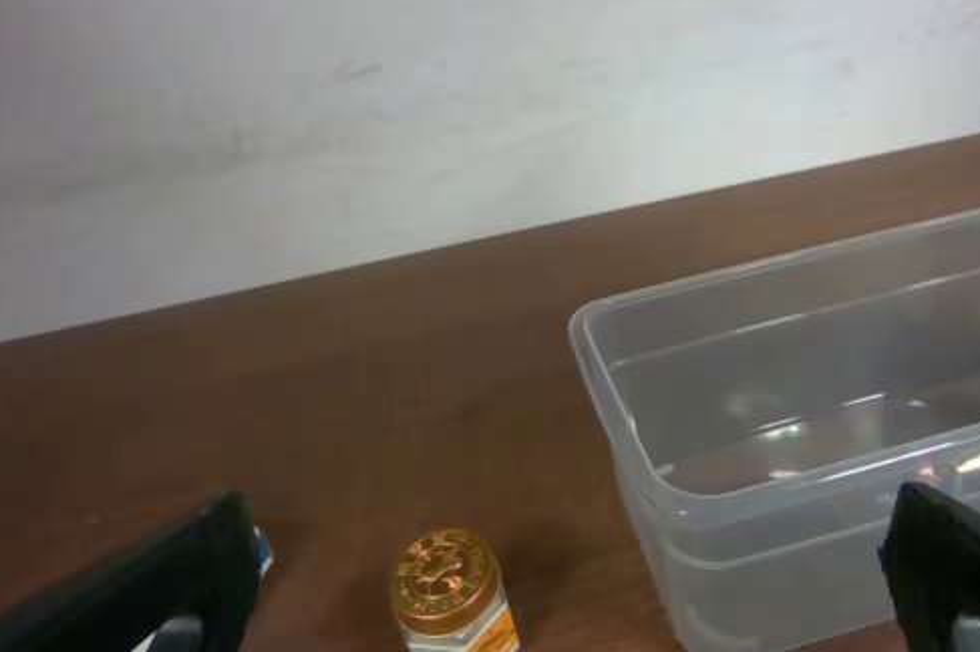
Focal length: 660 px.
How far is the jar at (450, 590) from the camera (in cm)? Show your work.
Physical size ≈ 4.0 cm
Edges: (393, 590), (504, 590)
Apparent size = 504 - 393 = 111 px
Distance = focal length × physical size / apparent size = 660 × 4.0 / 111 = 23.8 cm
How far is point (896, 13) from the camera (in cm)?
62.0
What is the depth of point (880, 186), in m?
0.61
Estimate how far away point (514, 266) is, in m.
0.57
